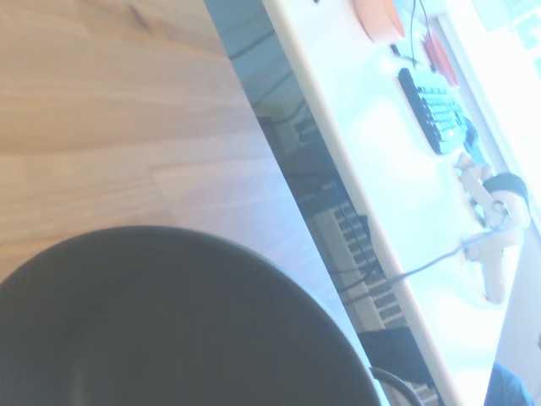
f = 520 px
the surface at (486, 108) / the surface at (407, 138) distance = 82.8 cm
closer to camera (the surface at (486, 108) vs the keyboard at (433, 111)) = the keyboard at (433, 111)
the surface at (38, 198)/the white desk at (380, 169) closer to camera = the surface at (38, 198)
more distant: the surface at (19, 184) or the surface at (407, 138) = the surface at (407, 138)
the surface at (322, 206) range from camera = 164.4 cm
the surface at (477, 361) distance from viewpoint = 70.9 cm
